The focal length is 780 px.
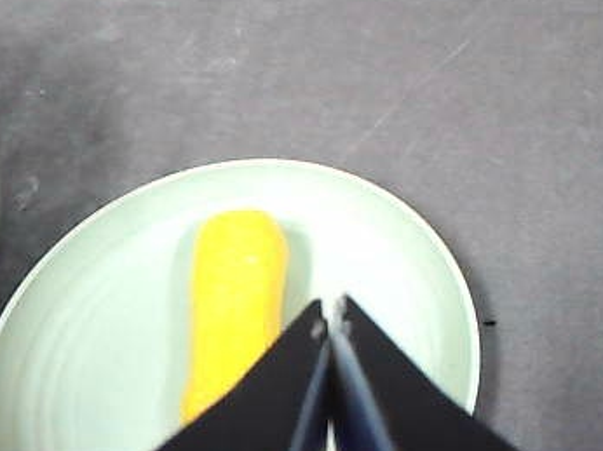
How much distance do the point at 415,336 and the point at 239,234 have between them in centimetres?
8.6

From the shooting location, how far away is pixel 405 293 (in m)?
0.345

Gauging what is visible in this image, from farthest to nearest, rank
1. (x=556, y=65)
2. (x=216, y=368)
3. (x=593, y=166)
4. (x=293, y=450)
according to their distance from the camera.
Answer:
(x=556, y=65) > (x=593, y=166) > (x=216, y=368) > (x=293, y=450)

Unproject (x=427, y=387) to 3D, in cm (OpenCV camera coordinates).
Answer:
(1.6, 2.0, 9.9)

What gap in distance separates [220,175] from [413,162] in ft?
0.327

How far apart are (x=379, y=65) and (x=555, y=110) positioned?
10.4 cm

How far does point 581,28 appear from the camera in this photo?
1.470 feet

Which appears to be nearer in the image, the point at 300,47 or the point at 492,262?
the point at 492,262

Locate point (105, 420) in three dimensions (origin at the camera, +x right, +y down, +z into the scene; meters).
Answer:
(-0.080, 0.079, 0.333)

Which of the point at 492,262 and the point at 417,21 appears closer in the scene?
the point at 492,262

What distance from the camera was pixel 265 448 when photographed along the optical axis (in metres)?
0.085

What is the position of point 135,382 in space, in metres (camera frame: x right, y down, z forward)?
(-0.070, 0.066, 0.341)

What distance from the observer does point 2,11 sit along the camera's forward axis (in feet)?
1.760

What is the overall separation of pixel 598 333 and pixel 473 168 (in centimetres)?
10.6

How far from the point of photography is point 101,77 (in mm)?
478

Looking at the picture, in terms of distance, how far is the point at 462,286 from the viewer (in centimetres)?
32.1

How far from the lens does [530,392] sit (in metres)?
0.318

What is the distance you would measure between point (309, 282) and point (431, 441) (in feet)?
0.901

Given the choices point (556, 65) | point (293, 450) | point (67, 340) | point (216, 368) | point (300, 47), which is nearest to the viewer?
point (293, 450)

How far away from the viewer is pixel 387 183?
0.396 metres

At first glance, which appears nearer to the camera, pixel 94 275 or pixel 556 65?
pixel 94 275

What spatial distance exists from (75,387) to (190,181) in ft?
0.347

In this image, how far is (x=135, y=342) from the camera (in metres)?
0.353
